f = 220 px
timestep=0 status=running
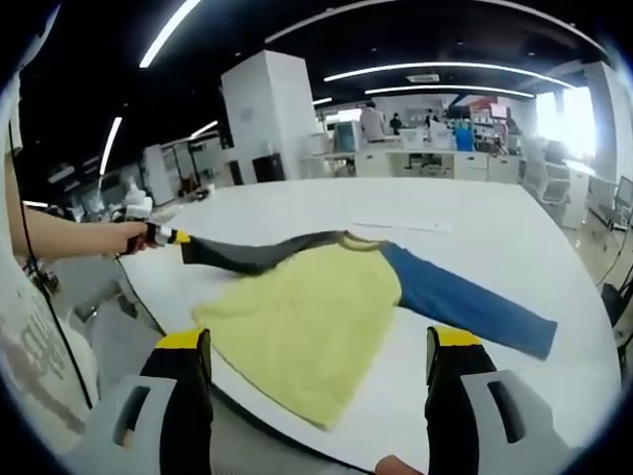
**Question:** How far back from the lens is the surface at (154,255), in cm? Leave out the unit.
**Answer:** 76.2

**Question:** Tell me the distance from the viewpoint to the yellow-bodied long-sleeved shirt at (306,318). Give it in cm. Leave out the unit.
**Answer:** 36.9

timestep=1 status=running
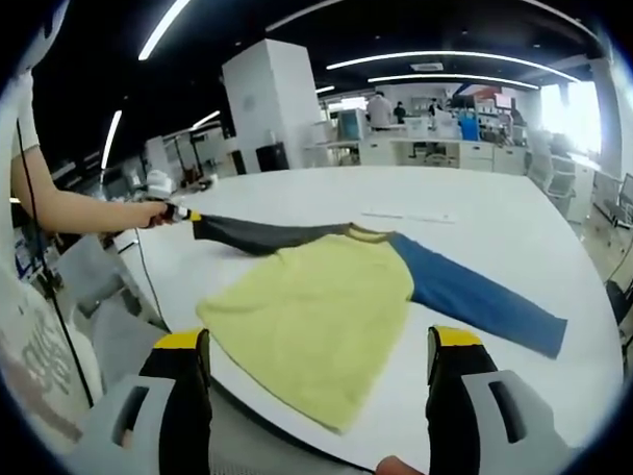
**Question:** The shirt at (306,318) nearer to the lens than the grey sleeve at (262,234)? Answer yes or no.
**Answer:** Yes.

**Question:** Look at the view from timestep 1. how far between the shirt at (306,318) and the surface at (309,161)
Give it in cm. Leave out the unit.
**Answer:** 321.6

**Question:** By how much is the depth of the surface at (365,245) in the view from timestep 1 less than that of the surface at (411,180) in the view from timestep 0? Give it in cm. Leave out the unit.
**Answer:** 52.1

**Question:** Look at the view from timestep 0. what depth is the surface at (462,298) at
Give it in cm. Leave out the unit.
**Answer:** 32.4

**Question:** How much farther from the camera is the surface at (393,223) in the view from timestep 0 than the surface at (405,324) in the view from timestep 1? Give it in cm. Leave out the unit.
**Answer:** 34.3

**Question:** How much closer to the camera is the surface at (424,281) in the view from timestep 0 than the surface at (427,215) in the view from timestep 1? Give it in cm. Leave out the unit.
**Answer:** 18.7

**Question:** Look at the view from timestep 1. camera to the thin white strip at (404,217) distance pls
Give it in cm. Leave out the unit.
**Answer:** 59.9

